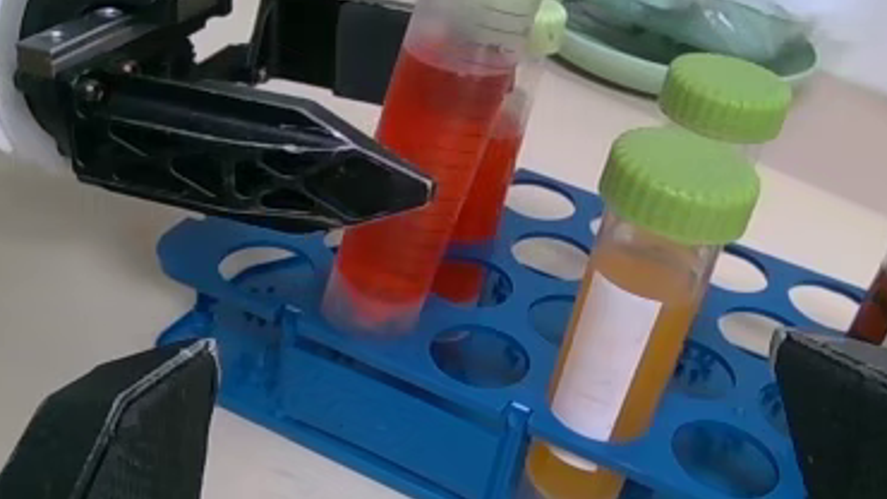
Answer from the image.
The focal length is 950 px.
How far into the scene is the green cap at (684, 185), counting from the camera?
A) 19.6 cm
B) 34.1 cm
A

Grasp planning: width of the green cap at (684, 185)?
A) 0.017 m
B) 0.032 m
B

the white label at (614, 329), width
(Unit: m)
0.015 m.

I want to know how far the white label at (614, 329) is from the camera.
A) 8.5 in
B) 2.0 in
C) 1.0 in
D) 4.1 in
A

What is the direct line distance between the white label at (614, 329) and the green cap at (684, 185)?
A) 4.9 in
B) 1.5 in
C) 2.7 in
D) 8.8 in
B

